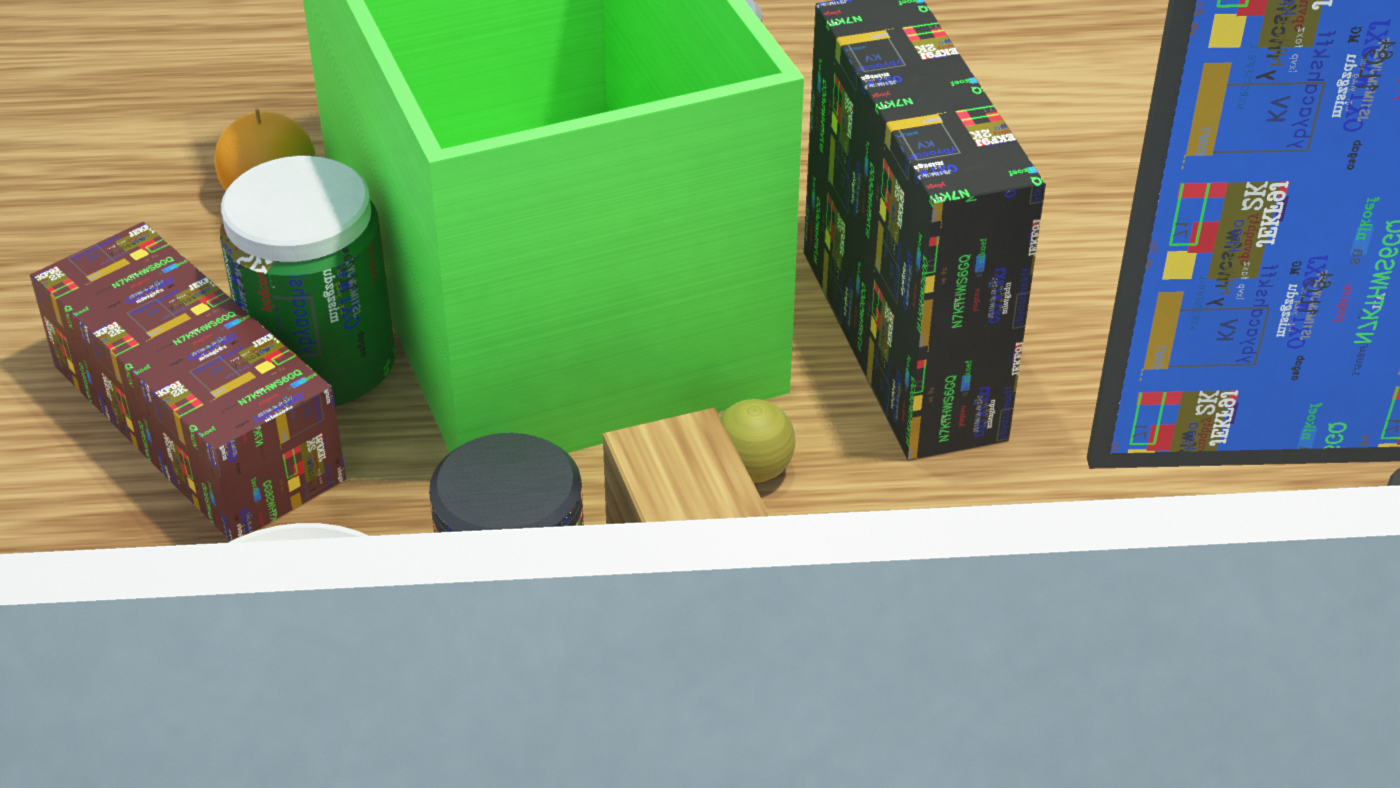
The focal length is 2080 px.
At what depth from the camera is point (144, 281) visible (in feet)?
3.872

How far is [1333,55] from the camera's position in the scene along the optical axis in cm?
87.3

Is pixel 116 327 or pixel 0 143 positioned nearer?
pixel 116 327

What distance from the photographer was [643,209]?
3.565ft

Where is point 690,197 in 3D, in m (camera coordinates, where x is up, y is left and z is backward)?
(0.103, 0.005, -1.093)

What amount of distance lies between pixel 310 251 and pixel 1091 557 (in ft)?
2.047

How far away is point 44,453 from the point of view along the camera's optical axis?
1180 millimetres

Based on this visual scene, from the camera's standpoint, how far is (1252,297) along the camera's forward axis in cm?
96.2

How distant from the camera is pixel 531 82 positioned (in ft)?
4.491

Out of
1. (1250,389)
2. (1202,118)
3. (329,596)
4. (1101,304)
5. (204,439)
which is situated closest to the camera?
(329,596)

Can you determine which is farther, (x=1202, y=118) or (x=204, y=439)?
(x=204, y=439)

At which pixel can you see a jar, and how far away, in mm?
(312, 267), 1135 mm

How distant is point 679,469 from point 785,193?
6.61 inches

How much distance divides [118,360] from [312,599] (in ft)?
1.887

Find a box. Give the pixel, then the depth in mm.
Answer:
(919, 223), 1081 mm

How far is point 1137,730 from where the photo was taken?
0.670 metres

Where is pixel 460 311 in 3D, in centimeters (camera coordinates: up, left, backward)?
(4.3, 12.5, -108.4)

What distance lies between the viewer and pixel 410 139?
104.8 centimetres

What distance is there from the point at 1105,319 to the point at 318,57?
0.507 metres
